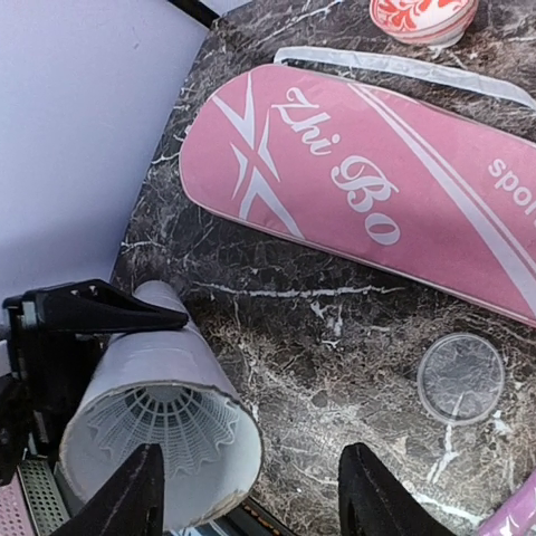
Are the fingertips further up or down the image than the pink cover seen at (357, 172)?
down
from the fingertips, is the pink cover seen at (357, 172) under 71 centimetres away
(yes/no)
yes
